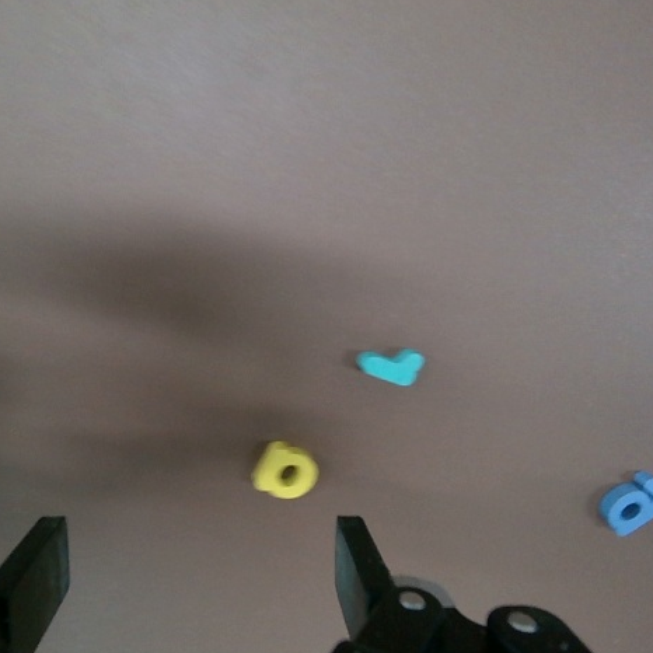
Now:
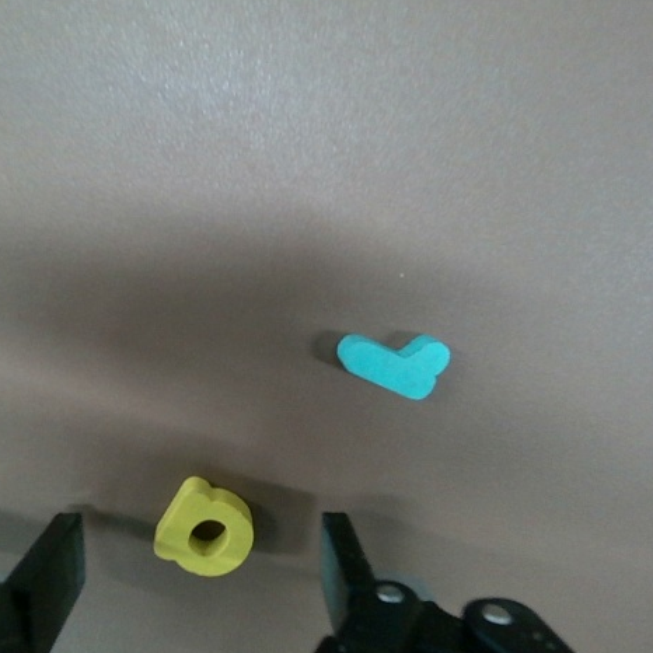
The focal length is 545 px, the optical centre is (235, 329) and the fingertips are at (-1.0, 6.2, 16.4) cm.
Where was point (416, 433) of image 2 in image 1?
[406, 405]
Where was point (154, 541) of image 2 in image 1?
[256, 479]
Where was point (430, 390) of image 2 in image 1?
[413, 380]
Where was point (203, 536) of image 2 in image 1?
[284, 475]
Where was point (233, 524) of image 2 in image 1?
[304, 467]
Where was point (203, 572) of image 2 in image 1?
[286, 496]
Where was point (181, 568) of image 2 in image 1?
[271, 495]
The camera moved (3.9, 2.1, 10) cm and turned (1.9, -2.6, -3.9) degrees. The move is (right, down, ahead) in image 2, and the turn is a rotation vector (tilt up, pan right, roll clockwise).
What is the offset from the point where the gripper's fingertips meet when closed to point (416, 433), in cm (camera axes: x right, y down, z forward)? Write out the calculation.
Match in image 1: (406, 405)
Lens distortion: small, but the shift is too small to rely on once the turn is undone
Depth by eye ≈ 15.0 cm
Right of the camera = (x − centre x) × depth / focal length = (416 − 235) × 15.0 / 545 = 5.0 cm
Down from the camera = (y − centre y) × depth / focal length = (433 − 329) × 15.0 / 545 = 2.9 cm
Offset = (right, down, depth) − fingertips = (5.0, 2.9, 15.0) − (-1.0, 6.2, 16.4) = (6.0, -3.3, -1.4) cm
If I closed now, would that point be between the fingertips? no
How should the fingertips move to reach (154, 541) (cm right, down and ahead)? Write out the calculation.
Match in image 1: (256, 479)
Lens distortion: small
With the camera's turn undone = (256, 479) rotated by (-1.9, 2.6, 3.9) degrees = (270, 501)
Disparity in x = 270 − 154 = 116 px
Pixels from centre = 270 − 235 = 35 px
Depth = (focal length × move right − pixels from centre × move ahead) / disparity = (545 × 3.9 − 35 × 10) / 116 = (2125.5 − 350) / 116 = 1775.5 / 116 = 15.3 cm
Right of the camera = (x − centre x) × depth / focal length = (154 − 235) × 15.3 / 545 = -2.3 cm
Down from the camera = (y − centre y) × depth / focal length = (541 − 329) × 15.3 / 545 = 6.0 cm
Offset = (right, down, depth) − fingertips = (-2.3, 6.0, 15.3) − (-1.0, 6.2, 16.4) = (-1.3, -0.2, -1.1) cm
If I closed now, would that point be between the fingertips? yes
